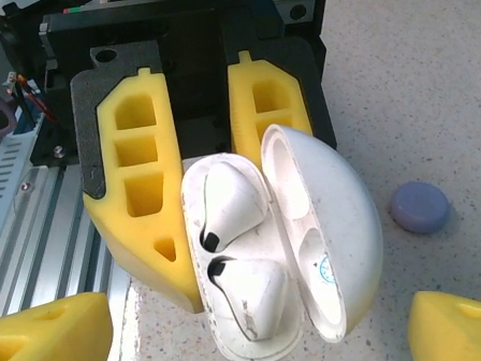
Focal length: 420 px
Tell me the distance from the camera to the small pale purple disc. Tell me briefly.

That's 14.2 inches.

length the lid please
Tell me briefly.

1.5 inches, roughly.

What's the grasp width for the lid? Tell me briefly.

About 0.8 inches, judging by the image.

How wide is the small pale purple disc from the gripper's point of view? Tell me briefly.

Looks like 2.0 inches.

